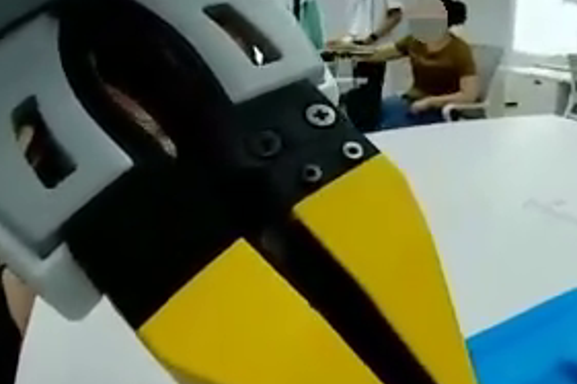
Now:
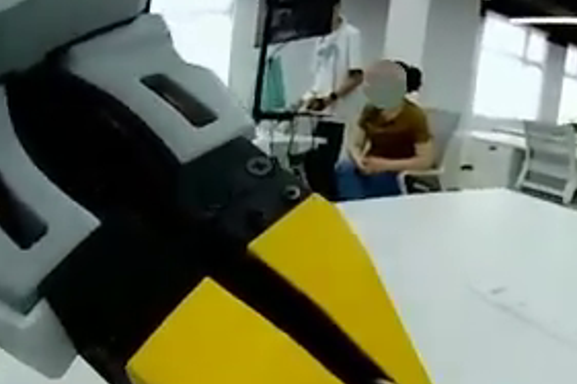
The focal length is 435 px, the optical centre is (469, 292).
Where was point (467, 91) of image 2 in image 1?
[507, 28]
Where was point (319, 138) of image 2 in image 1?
[360, 78]
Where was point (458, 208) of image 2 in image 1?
[513, 131]
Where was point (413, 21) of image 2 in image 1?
out of view
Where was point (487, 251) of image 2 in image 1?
[544, 169]
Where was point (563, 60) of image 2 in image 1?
out of view
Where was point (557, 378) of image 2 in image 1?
out of view
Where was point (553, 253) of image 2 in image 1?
out of view
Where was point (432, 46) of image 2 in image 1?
out of view
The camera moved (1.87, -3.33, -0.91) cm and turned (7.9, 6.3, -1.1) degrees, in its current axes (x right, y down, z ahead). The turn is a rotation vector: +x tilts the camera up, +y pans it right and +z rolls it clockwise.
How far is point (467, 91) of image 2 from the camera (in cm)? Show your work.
In image 1: (507, 28)
Lens distortion: too large to triangulate
Depth ≈ 430.1 cm
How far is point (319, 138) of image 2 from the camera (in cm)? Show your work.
In image 1: (360, 78)
Lens distortion: too large to triangulate
Depth ≈ 221.2 cm
